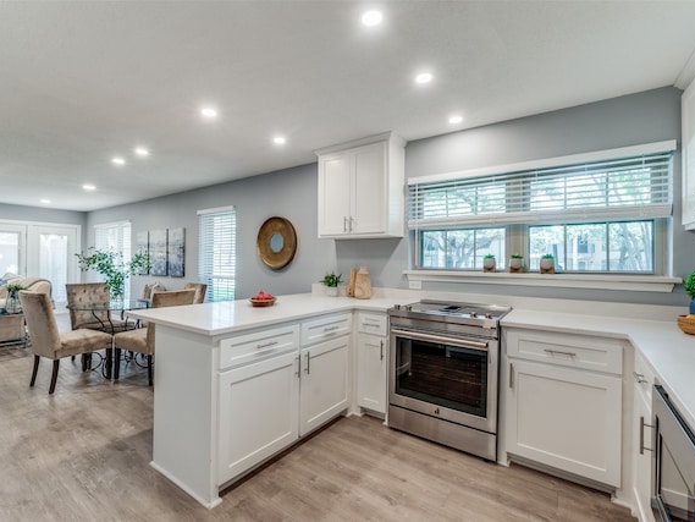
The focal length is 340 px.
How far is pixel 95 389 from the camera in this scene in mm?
3327

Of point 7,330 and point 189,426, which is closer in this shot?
point 189,426

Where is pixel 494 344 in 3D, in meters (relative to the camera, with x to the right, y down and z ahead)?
(0.96, 0.55, 2.30)

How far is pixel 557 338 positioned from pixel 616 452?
66 cm

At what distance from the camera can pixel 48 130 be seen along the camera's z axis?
2981 millimetres

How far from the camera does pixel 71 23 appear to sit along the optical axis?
64.4 inches

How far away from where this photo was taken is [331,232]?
3.45 m

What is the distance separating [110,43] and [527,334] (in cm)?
296

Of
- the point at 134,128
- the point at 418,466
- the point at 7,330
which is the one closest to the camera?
the point at 418,466

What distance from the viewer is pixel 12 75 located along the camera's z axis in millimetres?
2078

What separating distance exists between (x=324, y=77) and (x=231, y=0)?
0.77m

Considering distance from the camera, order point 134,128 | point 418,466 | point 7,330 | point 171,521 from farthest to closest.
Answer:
point 7,330
point 134,128
point 418,466
point 171,521

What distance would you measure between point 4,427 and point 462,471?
341 cm

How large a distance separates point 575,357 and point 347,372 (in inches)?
63.8

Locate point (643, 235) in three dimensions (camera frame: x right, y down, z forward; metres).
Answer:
(2.07, -0.18, 2.51)

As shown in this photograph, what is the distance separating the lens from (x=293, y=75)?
7.10 ft

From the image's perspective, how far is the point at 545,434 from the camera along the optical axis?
2181mm

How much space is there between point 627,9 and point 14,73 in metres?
3.43

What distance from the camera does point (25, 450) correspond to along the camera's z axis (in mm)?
2241

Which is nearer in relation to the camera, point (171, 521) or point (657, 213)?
point (171, 521)

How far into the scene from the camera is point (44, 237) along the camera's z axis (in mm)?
7440

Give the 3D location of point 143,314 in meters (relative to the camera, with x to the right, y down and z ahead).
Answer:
(-1.28, 0.34, 2.09)
